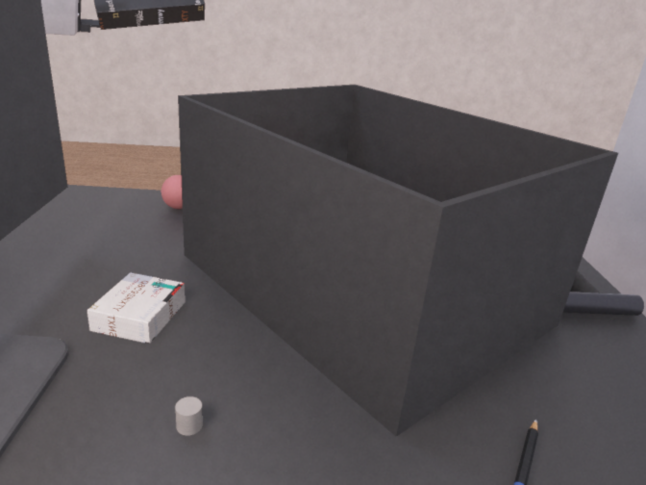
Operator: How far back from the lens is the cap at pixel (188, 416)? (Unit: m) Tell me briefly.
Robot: The cap at pixel (188, 416) sits about 0.425 meters away.
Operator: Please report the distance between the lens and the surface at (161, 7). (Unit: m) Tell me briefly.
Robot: It's roughly 0.890 meters from the lens.
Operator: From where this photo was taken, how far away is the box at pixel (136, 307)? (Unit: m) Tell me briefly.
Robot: Roughly 0.547 meters.
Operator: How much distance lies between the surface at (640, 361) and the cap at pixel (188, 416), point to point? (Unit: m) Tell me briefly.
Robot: roughly 0.499 meters
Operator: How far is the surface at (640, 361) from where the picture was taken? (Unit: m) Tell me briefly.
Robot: Around 0.587 meters.
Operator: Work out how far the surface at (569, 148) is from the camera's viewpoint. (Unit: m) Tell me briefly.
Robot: Maybe 0.571 meters.
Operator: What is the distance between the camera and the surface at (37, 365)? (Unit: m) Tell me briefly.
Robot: It's 0.480 meters away.
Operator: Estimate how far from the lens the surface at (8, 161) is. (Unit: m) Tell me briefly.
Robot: 0.517 meters or so.
